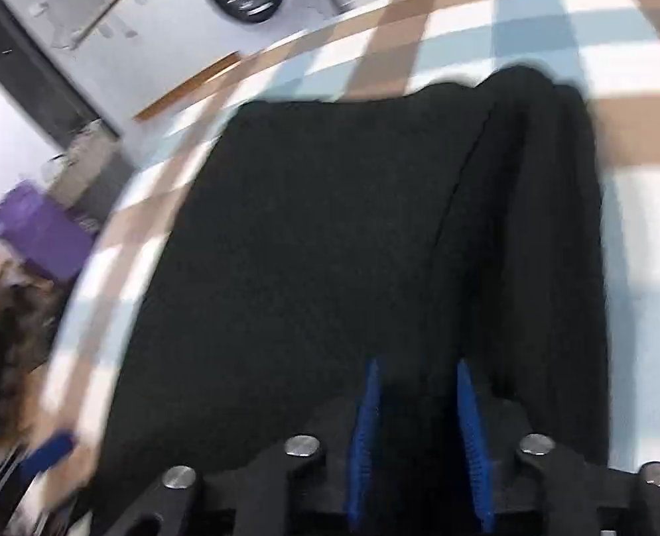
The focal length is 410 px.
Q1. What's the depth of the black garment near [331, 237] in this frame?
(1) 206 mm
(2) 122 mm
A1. (1) 206 mm

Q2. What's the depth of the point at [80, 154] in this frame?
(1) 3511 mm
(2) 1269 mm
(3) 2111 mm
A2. (2) 1269 mm

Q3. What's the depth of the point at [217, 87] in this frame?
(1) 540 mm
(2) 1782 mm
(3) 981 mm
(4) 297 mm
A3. (1) 540 mm

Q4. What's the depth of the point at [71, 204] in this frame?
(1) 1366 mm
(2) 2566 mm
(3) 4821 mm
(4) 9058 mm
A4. (1) 1366 mm

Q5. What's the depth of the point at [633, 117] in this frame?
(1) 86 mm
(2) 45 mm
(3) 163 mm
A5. (3) 163 mm

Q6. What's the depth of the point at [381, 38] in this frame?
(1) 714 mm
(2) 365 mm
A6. (2) 365 mm

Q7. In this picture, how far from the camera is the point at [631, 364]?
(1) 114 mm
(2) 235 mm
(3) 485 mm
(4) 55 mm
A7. (1) 114 mm

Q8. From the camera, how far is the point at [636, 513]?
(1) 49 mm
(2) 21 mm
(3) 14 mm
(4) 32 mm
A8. (1) 49 mm

